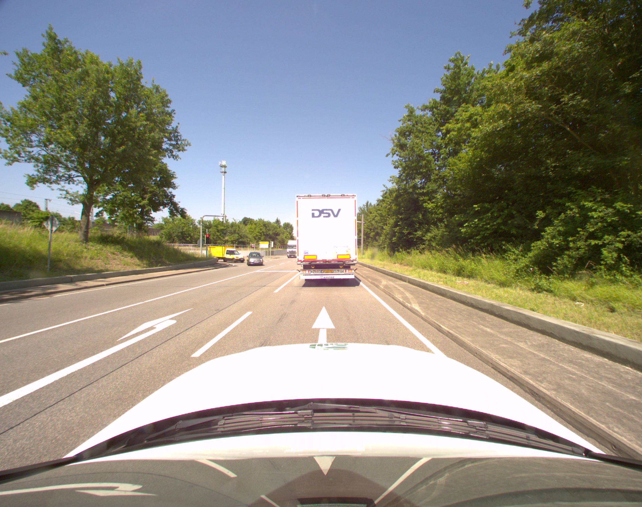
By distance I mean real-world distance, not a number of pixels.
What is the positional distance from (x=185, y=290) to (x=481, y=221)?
12.4 m

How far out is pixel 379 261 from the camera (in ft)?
76.1

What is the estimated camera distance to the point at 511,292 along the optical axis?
6.38 m

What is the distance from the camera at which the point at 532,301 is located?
218 inches

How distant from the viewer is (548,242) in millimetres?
6270

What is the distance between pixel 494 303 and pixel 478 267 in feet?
13.5

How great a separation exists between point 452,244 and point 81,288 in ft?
57.2

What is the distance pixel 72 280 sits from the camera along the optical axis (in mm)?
10791

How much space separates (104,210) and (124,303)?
2323cm

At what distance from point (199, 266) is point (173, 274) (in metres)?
6.06

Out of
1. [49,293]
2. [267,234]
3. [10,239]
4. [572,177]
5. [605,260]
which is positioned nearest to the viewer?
[605,260]

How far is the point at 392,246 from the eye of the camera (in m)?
22.8

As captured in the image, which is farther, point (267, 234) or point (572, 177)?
point (267, 234)

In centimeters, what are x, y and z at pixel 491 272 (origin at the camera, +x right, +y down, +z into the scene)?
(560, 67, 812)

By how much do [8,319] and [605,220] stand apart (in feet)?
45.2

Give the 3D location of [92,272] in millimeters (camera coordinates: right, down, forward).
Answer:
(-12355, 1047, 12728)

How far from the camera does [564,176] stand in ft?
24.1

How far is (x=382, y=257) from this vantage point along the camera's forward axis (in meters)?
23.4

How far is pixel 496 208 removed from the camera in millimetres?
9517

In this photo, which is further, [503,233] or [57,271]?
[57,271]

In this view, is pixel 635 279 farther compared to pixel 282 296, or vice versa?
pixel 282 296

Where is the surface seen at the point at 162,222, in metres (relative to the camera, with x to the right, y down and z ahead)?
(-37.04, -6.72, 54.51)

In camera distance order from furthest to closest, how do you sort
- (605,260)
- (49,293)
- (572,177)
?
(49,293) → (572,177) → (605,260)
